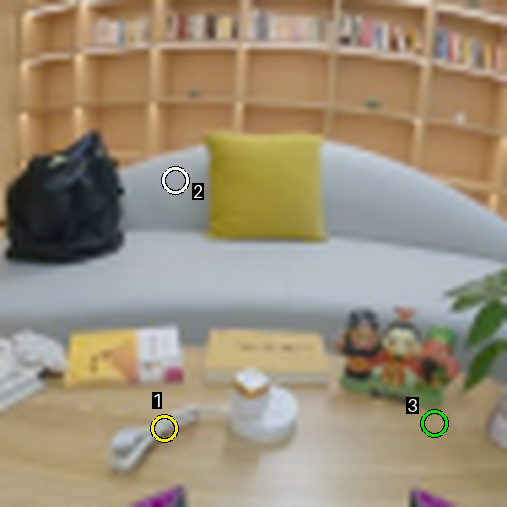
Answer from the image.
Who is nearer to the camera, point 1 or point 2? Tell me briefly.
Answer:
Of point 2 and point 1, the one nearer the lens is point 1.
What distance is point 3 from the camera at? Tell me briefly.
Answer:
The distance between the lens and point 3 is 0.64 m.
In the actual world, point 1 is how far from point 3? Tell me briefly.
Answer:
The distance of point 1 from point 3 is about 0.40 m.
